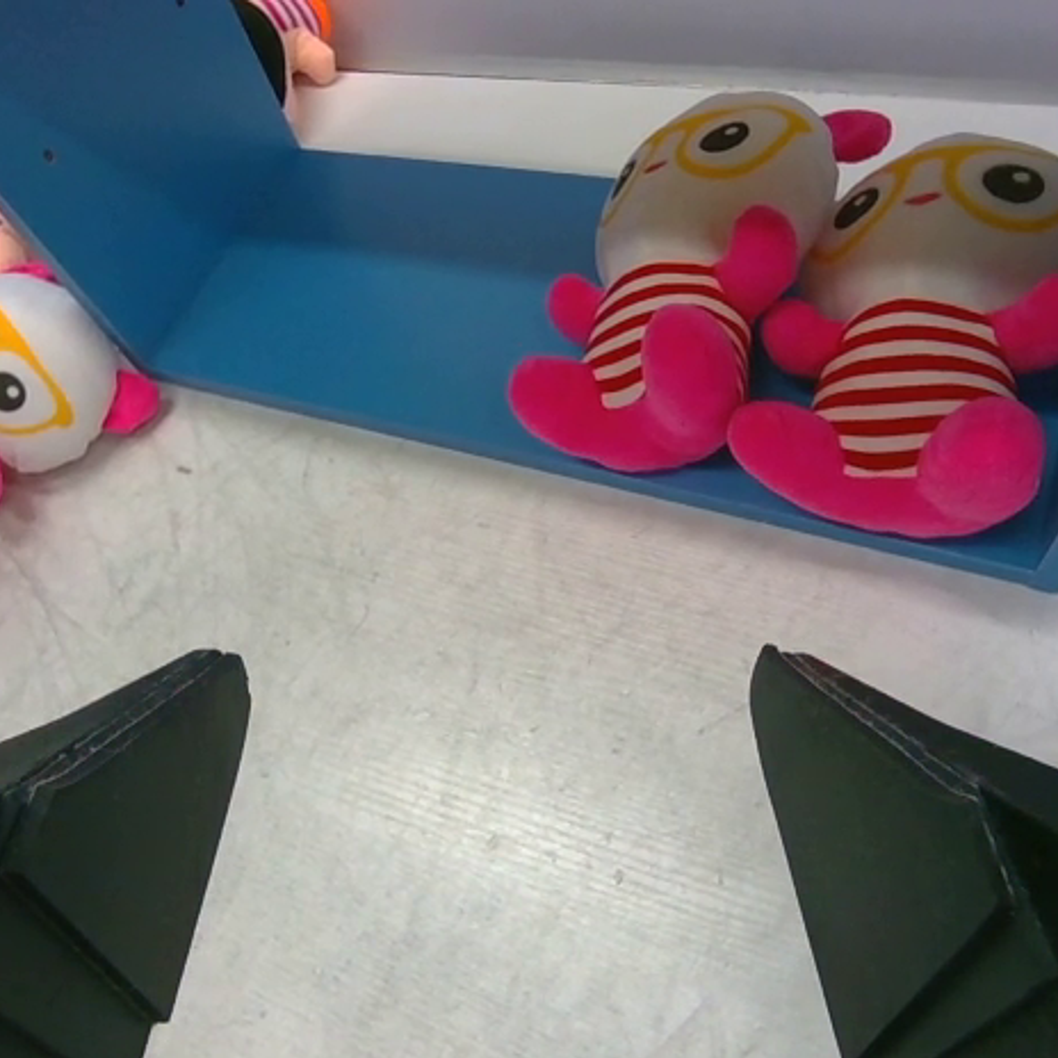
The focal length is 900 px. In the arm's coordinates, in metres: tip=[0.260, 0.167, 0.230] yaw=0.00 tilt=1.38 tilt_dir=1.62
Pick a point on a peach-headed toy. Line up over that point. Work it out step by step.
Peach-headed toy: pixel (10, 381)
Going straight down, the gripper lands at: (642, 879)
Offset right in the picture ≈ -0.315 m
Offset up in the picture ≈ 0.256 m
Picture right, in the arm's axes = (cos(yaw), sin(yaw)) = (cos(0.00), sin(0.00)) = (1.000, 0.000)
Picture up, in the arm's axes = (-sin(yaw), cos(yaw)) = (0.000, 1.000)
Move = offset right * picture right + offset up * picture up = -0.315 * (1.000, 0.000) + 0.256 * (0.000, 1.000) = (-0.315, 0.256) m
New position = tip + move = (0.260, 0.167) + (-0.315, 0.256) = (-0.055, 0.423) m
Length of the move = sqrt((-0.315)^2 + 0.256^2) = 0.406 m
Lined up to begin with (within 0.02 m)? 0.406 >= 0.02, so no
